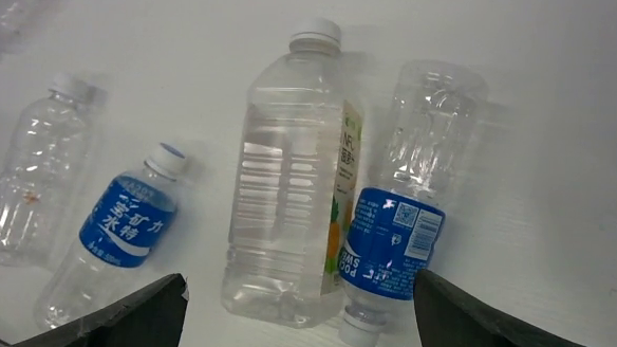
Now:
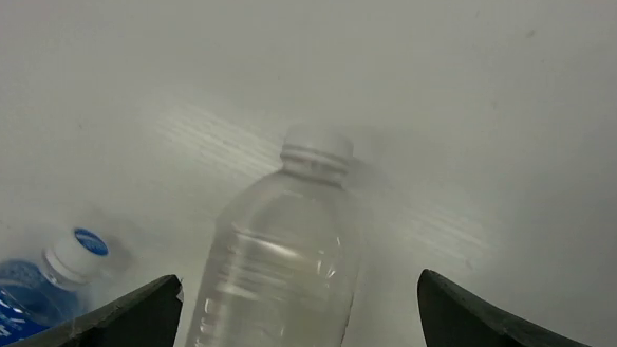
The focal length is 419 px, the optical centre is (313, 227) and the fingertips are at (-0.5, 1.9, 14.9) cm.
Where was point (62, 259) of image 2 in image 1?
[157, 161]
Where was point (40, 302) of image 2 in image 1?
[147, 191]
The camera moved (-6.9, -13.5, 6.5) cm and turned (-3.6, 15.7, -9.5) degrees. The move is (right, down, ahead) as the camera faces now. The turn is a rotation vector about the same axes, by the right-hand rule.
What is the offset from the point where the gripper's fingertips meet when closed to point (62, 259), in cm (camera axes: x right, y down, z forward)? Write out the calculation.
In image 1: (157, 161)
Lens distortion: small
Corrected for the turn = (157, 161) rotated by (3.6, -15.7, 9.5) degrees = (23, 81)
Disparity in y = 81 - 259 = -178 px
Pixels from centre = 81 - 227 = -146 px
Depth = (focal length · move down - pixels from centre · move ahead) / disparity = (419 · (-13.5) - (-146) · 6.5) / (-178) = (-5656.5 - (-949)) / (-178) = -4707.5 / (-178) = 26.4 cm
Right of the camera ≈ -16.0 cm
Down from the camera ≈ 2.1 cm
From the fingertips = (right, down, depth) - fingertips = (-16.0, 2.1, 26.4) - (-0.5, 1.9, 14.9) = (-15.5, 0.2, 11.5) cm
Between the fingers? no
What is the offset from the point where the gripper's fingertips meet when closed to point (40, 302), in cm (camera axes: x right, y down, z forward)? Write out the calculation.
In image 1: (147, 191)
Lens distortion: small
Corrected for the turn = (147, 191) rotated by (3.6, -15.7, 9.5) degrees = (4, 113)
Disparity in y = 113 - 302 = -189 px
Pixels from centre = 113 - 227 = -114 px
Depth = (focal length · move down - pixels from centre · move ahead) / disparity = (419 · (-13.5) - (-114) · 6.5) / (-189) = (-5656.5 - (-741)) / (-189) = -4915.5 / (-189) = 26.0 cm
Right of the camera ≈ -17.2 cm
Down from the camera ≈ 4.7 cm
From the fingertips = (right, down, depth) - fingertips = (-17.2, 4.7, 26.0) - (-0.5, 1.9, 14.9) = (-16.7, 2.8, 11.1) cm
Between the fingers? no
